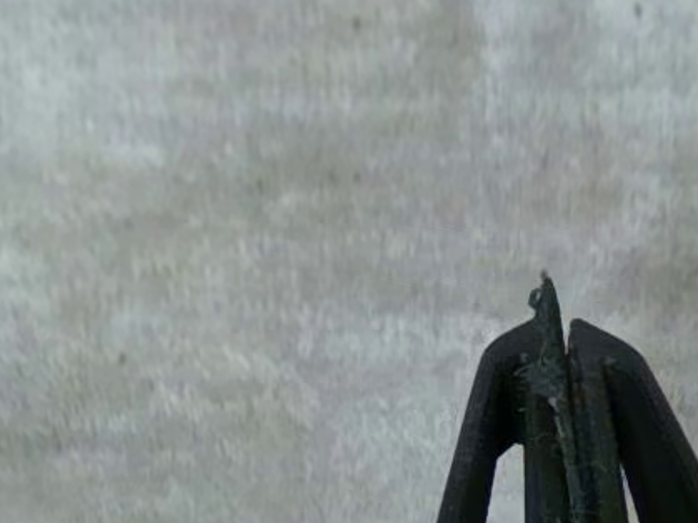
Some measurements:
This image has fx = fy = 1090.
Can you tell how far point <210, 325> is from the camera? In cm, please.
Around 55.7 cm.
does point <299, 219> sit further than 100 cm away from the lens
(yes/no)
No.
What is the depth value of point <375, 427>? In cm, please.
Around 54.6 cm.
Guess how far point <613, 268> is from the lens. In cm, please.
Around 52.3 cm.
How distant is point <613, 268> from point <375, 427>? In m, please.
Around 0.144 m.
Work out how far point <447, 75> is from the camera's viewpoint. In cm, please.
Around 53.7 cm.
